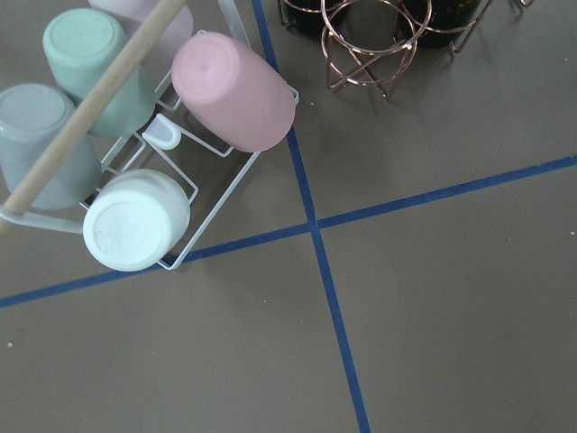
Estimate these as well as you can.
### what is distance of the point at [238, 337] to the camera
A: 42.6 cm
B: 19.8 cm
A

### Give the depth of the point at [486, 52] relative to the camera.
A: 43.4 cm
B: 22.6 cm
A

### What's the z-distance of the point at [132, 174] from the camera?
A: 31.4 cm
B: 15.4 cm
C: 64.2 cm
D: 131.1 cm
A

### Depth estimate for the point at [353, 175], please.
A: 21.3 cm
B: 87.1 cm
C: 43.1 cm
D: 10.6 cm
C

